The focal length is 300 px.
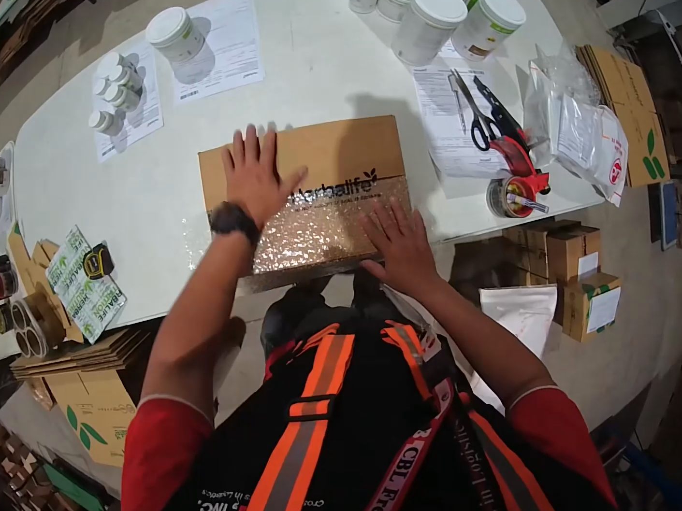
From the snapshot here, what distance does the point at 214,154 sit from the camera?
430 millimetres

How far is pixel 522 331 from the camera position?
85.7 centimetres

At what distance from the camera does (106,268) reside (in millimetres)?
540

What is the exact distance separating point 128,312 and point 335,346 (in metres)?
0.570

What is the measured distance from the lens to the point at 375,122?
1.470 feet

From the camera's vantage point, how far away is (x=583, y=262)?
89.8 cm

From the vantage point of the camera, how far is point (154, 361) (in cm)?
27.1

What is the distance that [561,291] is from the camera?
949mm

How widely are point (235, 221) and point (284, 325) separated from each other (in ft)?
1.008

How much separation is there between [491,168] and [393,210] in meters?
0.314

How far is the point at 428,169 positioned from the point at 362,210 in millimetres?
221

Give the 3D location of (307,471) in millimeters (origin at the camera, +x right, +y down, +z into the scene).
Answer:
(-25, 158, 175)

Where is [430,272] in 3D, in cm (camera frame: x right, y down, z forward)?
(13.5, 2.5, 43.5)

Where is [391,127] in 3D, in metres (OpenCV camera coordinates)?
(0.082, -0.210, 0.448)

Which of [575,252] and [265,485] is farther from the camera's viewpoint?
[575,252]

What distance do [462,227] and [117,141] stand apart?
2.684 feet

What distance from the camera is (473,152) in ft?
1.896

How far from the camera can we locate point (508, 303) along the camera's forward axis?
88.6cm

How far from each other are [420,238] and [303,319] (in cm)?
29.7
